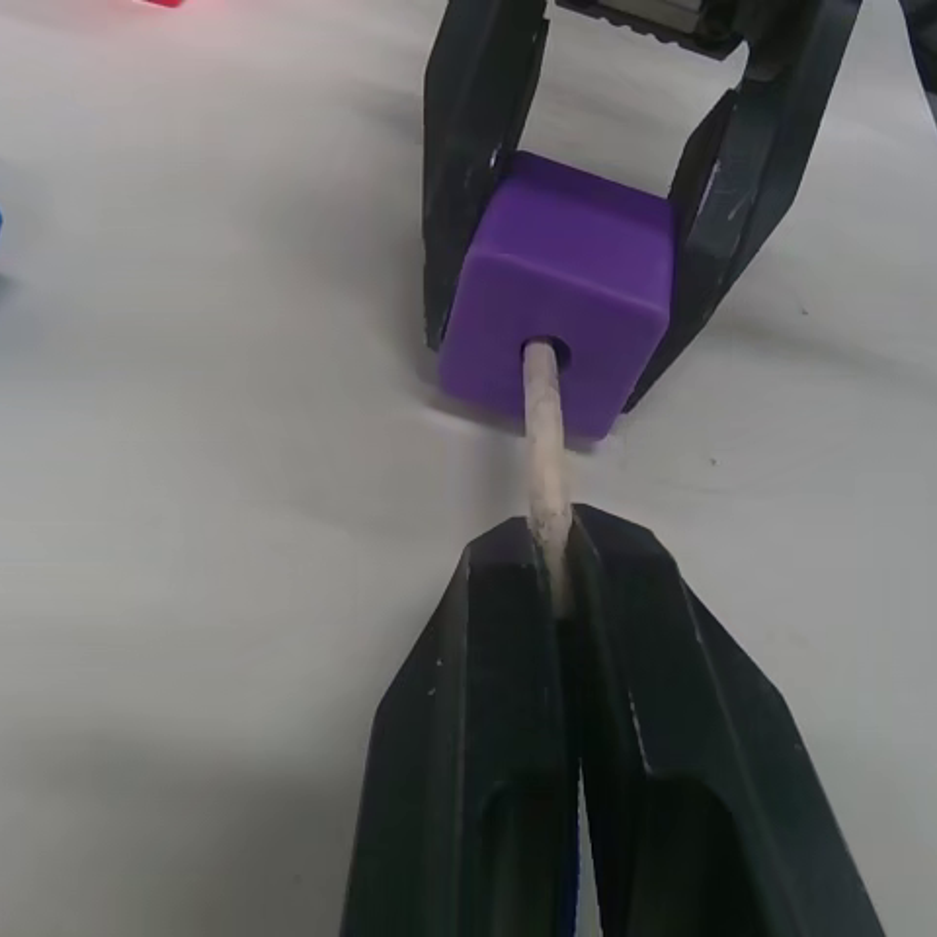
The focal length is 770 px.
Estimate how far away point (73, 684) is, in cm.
9.7
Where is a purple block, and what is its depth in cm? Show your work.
Pixel: (570, 252)
Edge pixels: (463, 266), (663, 333)
Apparent span = sqrt((663 - 463)**2 + (333 - 266)**2) = 211 px
Real span ~ 3.0 cm
Depth = focal length * real span / apparent span = 770 * 3.0 / 211 = 10.9 cm
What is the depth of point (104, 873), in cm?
8.5
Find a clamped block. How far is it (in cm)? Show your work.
Pixel: (740, 170)
Edge pixels: (424, 218), (779, 218)
Apparent span = 779 - 424 = 355 px
Real span ~ 5.4 cm
Depth = focal length * real span / apparent span = 770 * 5.4 / 355 = 11.7 cm
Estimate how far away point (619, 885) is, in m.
0.062
